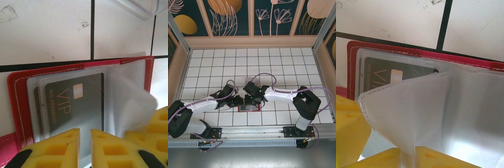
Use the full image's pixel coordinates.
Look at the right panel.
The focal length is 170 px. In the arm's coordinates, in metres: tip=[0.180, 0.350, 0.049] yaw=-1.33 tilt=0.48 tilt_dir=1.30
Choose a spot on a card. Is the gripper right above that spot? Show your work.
Card: at (379, 73)
Spot straight below the gripper: (407, 156)
Offset right in the picture ≈ -0.033 m
Offset up in the picture ≈ 0.041 m
Picture right, in the arm's axes = (cos(yaw), sin(yaw)) = (cos(-1.33), sin(-1.33)) = (0.238, -0.971)
Picture up, in the arm's axes = (-sin(yaw), cos(yaw)) = (0.971, 0.238)
Move = offset right × picture right + offset up × picture up = -0.033 × (0.238, -0.971) + 0.041 × (0.971, 0.238) = (0.032, 0.042) m
Target = tip + move = (0.180, 0.350) + (0.032, 0.042) = (0.212, 0.392) m
Length of the move = √(0.032² + 0.042²) = 0.053 m
Lined up (within 0.02 m)? 0.053 ≥ 0.02, so no
